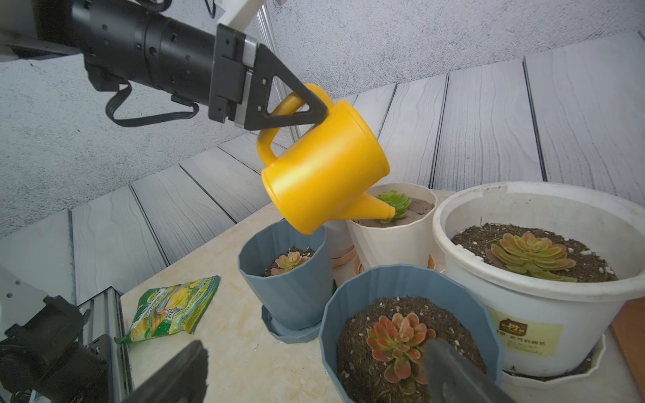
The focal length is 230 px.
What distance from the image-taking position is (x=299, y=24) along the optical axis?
681 mm

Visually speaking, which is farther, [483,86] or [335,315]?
[483,86]

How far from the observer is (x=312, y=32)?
666 millimetres

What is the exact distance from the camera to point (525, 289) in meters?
0.17

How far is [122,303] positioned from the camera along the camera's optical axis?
542 mm

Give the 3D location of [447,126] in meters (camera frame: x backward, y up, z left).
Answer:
(-0.527, 0.193, -0.302)

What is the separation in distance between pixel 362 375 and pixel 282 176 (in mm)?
186

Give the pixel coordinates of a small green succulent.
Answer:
(396, 200)

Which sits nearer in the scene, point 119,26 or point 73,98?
point 119,26

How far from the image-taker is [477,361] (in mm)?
177

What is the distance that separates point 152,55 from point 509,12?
0.55 meters

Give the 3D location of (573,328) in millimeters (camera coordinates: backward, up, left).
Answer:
(-178, -83, -203)

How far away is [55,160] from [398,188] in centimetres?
78.2

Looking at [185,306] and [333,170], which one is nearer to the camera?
[333,170]

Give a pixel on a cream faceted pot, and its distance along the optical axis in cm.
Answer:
(391,240), 29.7 cm

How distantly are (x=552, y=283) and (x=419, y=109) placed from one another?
0.50 metres

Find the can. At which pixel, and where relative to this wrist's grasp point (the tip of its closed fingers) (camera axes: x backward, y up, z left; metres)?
(324,166), offset (-0.134, 0.096, -0.005)

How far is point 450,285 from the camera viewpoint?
20.6 cm

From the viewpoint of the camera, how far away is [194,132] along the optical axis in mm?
712

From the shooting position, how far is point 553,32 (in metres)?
0.36
